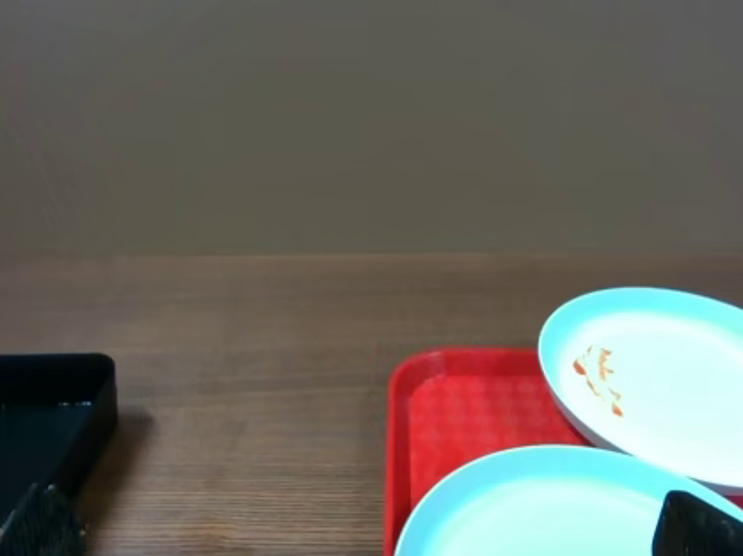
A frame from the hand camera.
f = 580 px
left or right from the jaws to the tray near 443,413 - right
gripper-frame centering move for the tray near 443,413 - 1.9in right and 5.9in down
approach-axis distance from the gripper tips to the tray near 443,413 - 9.6in
